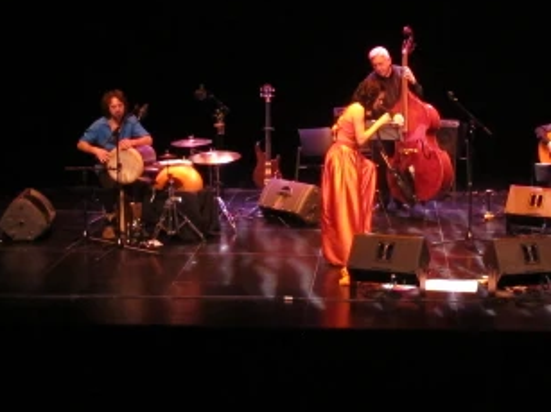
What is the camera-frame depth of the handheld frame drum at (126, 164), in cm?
848.4
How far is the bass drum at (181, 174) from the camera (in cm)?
886.7
